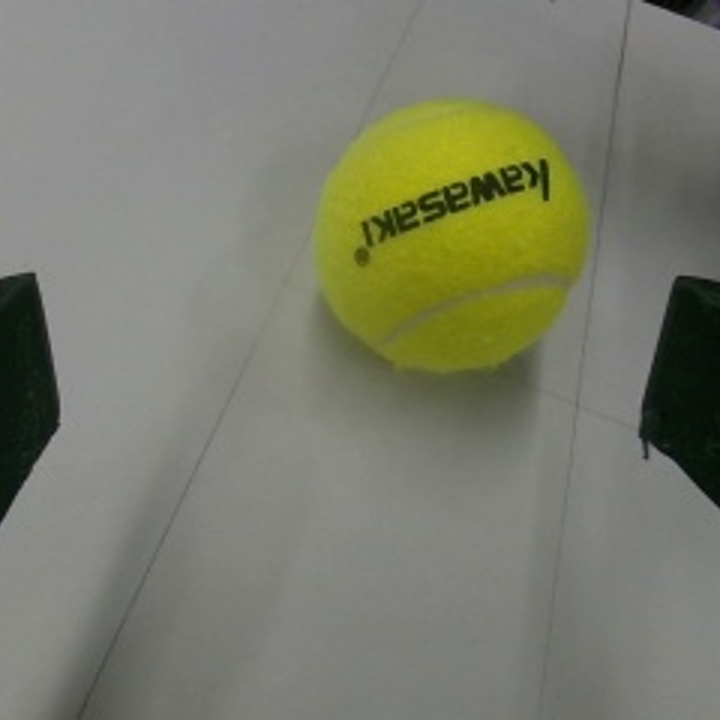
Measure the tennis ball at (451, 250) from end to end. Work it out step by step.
Real size ~ 6.2 cm
Edges: (451, 100), (451, 370)
Apparent size = 370 - 100 = 270 px
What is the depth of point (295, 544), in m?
0.15
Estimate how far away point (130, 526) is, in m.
0.15
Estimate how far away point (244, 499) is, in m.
0.15
